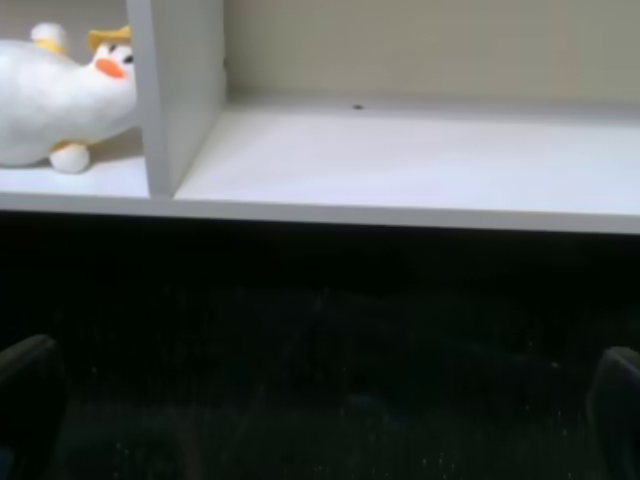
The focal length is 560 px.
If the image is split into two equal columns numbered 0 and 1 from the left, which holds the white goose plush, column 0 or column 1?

Column 0

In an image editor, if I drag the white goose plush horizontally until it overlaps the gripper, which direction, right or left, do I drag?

Right

